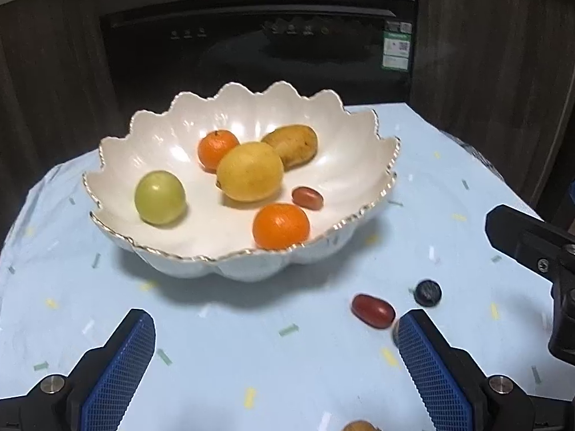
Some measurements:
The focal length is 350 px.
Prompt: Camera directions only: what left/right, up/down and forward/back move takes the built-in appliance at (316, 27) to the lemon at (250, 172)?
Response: left by 8.8 cm, down by 27.1 cm, back by 20.5 cm

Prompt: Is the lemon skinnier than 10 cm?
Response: yes

